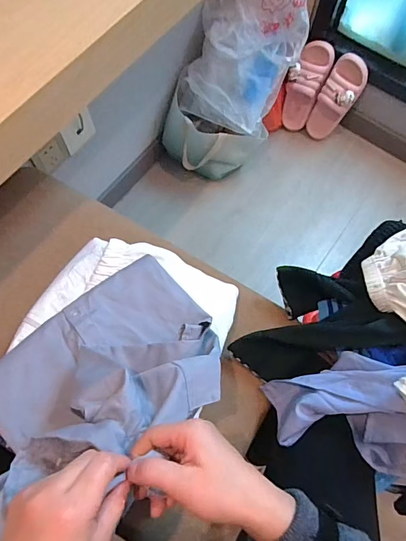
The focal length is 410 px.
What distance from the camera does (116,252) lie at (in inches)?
23.71

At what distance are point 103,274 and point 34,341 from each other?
0.128 meters

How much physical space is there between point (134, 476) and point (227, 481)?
0.071m

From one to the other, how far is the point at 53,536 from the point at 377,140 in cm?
131.7

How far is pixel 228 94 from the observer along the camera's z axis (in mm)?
1022

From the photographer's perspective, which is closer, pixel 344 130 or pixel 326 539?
pixel 326 539

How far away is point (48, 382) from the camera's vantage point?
508 mm

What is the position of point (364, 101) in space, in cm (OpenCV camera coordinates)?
(47.1, -49.4, 122.1)

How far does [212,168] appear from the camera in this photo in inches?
47.19

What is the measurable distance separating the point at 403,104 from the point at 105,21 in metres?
0.947

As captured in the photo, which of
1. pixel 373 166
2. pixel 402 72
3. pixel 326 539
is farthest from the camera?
pixel 373 166

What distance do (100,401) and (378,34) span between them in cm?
112.9

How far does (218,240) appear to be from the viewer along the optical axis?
1.162 metres

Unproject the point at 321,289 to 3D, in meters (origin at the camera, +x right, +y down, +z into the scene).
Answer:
(0.181, 0.030, 0.625)

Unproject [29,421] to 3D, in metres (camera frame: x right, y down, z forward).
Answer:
(-0.205, 0.179, 0.488)

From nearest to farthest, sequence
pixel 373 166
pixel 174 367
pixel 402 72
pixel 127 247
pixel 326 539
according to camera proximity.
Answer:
pixel 326 539, pixel 174 367, pixel 127 247, pixel 402 72, pixel 373 166

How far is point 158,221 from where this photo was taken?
1166 mm

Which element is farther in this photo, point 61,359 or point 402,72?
point 402,72

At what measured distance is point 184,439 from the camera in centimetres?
32.8

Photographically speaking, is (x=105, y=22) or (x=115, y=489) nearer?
(x=115, y=489)

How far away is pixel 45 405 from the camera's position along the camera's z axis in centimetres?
49.7

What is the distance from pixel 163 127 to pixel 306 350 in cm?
80.1

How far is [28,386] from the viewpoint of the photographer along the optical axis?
50.6cm
